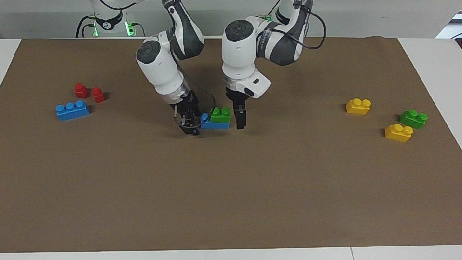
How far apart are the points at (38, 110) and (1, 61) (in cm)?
30.1
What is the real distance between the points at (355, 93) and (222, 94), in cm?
48.8
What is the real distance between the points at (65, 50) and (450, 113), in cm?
145.9
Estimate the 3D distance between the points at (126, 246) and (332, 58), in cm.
98.7
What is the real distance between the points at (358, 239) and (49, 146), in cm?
94.9
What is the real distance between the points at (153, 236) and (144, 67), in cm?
45.7
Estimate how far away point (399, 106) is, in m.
1.066
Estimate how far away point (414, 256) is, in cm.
78.6
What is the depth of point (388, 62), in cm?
118.0
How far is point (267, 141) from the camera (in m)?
0.972
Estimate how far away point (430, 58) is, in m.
1.209
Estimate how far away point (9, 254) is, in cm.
76.6
